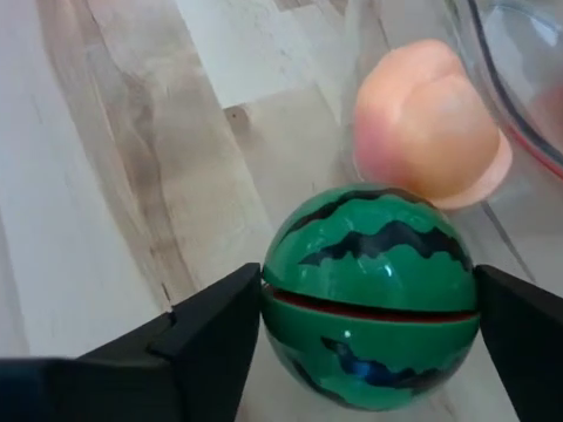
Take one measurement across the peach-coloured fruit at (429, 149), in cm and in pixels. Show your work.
Actual size ≈ 5.7 cm
Opposite edges: (377, 63), (463, 205)
Size in pixels = √((463 - 377)² + (205 - 63)²) = 166 px
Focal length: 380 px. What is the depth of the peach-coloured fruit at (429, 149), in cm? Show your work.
Distance = focal length × actual size / size in pixels = 380 × 5.7 / 166 = 13.0 cm
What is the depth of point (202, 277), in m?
0.138
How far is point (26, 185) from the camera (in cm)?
14.2
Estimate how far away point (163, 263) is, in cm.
13.8
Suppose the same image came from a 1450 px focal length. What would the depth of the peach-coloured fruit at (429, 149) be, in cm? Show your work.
Distance = focal length × actual size / size in pixels = 1450 × 5.7 / 166 = 49.8 cm
